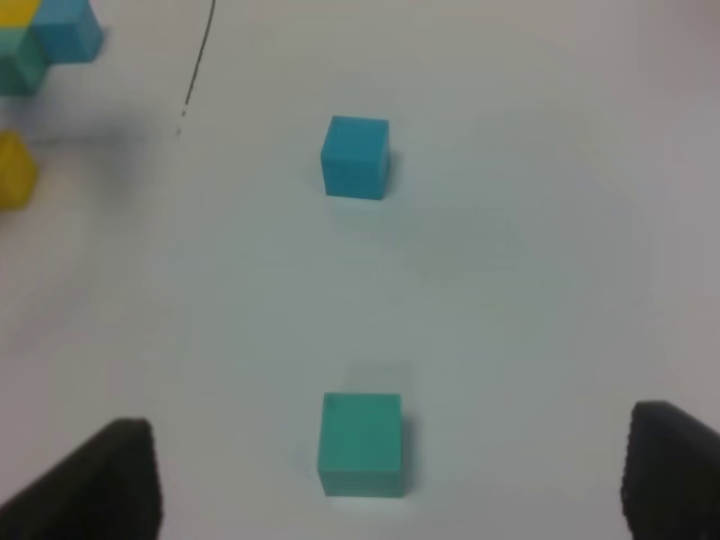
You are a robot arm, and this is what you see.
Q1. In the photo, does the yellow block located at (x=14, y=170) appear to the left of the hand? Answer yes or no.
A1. Yes.

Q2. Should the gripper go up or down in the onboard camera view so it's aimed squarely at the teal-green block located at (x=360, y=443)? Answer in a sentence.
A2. To point right at the teal-green block located at (x=360, y=443), the image-frame shift for the gripper is down.

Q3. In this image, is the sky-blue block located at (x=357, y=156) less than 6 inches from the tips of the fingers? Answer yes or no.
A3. No.

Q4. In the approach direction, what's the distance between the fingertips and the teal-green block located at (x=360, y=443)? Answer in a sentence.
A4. The approach depth from the fingertips to the teal-green block located at (x=360, y=443) is about 6.3 inches.

